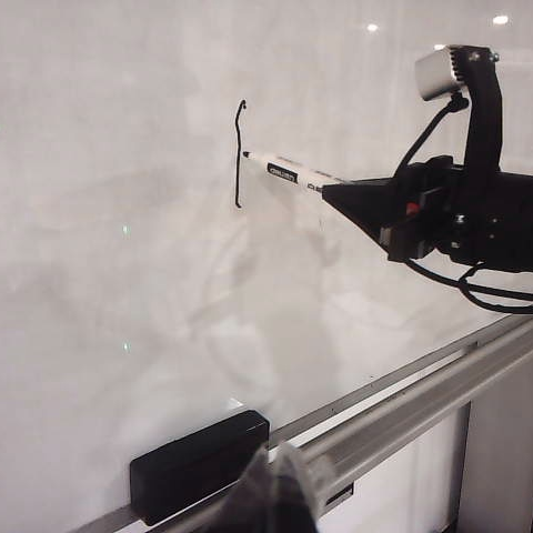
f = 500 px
From the camera's angle, does the black eraser block at (189, 469) head right if it's pushed away from the marker at (312, 180)? No.
Would sliding the black eraser block at (189, 469) leftward in the image start closing the horizontal gap to the marker at (312, 180)? No.
